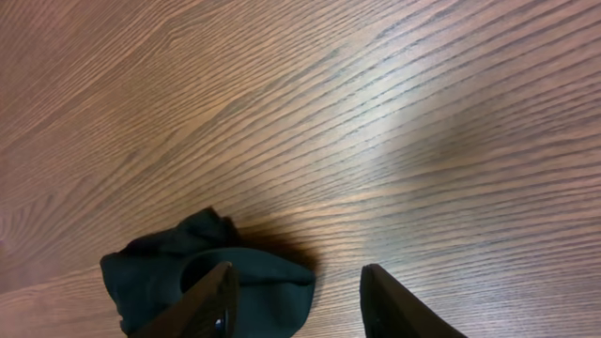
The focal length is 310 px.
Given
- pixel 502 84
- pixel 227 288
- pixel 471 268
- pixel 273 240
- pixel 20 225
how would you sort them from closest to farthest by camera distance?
pixel 227 288 < pixel 502 84 < pixel 471 268 < pixel 273 240 < pixel 20 225

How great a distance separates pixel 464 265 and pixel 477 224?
0.038 meters

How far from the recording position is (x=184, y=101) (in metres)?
0.321

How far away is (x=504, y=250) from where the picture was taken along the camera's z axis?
0.243m

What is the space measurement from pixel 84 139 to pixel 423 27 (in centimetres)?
40.8

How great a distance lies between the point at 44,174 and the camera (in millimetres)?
432

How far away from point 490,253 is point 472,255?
0.013m

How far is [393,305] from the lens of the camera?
0.065m

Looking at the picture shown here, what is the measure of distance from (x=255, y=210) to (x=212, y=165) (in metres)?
0.067

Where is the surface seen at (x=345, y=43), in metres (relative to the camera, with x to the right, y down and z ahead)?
(0.039, -0.103, 0.252)

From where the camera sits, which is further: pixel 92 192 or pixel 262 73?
pixel 92 192

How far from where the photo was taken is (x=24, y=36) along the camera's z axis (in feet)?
1.263

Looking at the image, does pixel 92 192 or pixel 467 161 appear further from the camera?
pixel 92 192

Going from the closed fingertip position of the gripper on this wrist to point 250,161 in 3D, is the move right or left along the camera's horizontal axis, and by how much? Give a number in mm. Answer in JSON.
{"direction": "left", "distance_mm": 48}

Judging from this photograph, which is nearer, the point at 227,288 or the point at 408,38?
the point at 227,288

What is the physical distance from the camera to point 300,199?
298mm

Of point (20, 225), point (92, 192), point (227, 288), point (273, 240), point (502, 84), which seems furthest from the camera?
point (20, 225)

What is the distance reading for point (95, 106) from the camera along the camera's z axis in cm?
36.8

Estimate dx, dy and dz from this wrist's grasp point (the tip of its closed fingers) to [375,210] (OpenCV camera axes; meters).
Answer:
(0.070, 0.004, 0.179)

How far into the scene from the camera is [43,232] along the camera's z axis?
0.464 m

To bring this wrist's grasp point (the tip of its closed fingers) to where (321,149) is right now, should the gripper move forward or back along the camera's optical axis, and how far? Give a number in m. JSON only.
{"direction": "forward", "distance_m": 0.184}

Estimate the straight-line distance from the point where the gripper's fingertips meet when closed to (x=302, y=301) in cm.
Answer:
22.3

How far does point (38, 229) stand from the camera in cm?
46.7

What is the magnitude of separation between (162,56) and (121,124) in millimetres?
102

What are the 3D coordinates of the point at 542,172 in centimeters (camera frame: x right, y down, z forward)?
(18.0, 0.3, 22.2)

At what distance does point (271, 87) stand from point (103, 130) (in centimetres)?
23.4

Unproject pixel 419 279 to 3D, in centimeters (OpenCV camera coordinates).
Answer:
(10.9, 10.1, 27.3)
